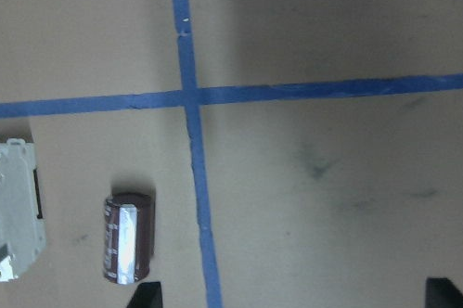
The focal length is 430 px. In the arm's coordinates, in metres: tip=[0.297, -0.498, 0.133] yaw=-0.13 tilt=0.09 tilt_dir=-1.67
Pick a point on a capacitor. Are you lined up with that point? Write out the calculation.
Capacitor: pixel (129, 212)
Where the gripper would land: (274, 183)
Gap right in the picture ≈ -0.091 m
Gap up in the picture ≈ -0.009 m
Picture right, in the arm's axes = (cos(yaw), sin(yaw)) = (cos(-0.13), sin(-0.13)) = (0.992, -0.130)
Picture up, in the arm's axes = (-sin(yaw), cos(yaw)) = (0.130, 0.992)
Move = gap right × picture right + gap up × picture up = -0.091 × (0.992, -0.130) + (-0.009) × (0.130, 0.992) = (-0.091, 0.003) m
Goal = tip + move = (0.297, -0.498) + (-0.091, 0.003) = (0.206, -0.495) m
Distance to move = √((-0.091)² + 0.003²) = 0.091 m
Lined up (within 0.02 m)? 0.091 ≥ 0.02, so no
